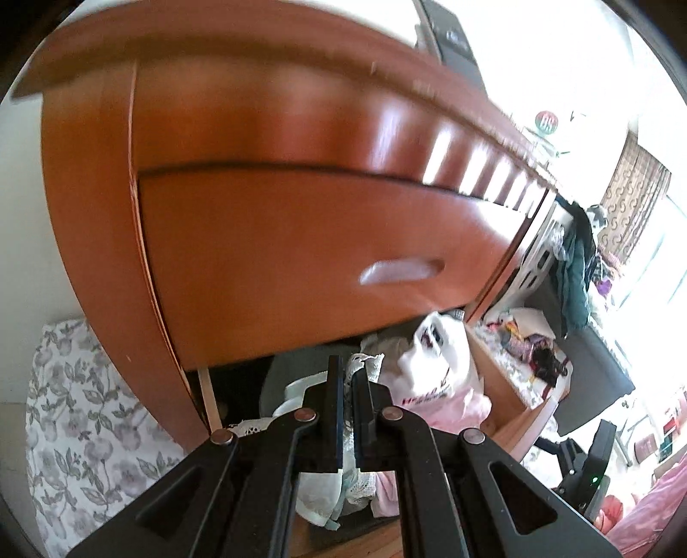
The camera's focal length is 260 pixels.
Prompt: Looking at this photo, is point (x=341, y=189) farther from the camera than point (x=539, y=367)?
Response: No.

Prompt: Looking at this photo, is point (x=183, y=106) farther from the camera than point (x=513, y=206)?
Response: No.

Prompt: Looking at this photo, is point (x=511, y=372) farther from the camera than point (x=232, y=295)?
Response: Yes.

Prompt: the camera and point (x=401, y=281) more than 10 centimetres apart?
Response: Yes.

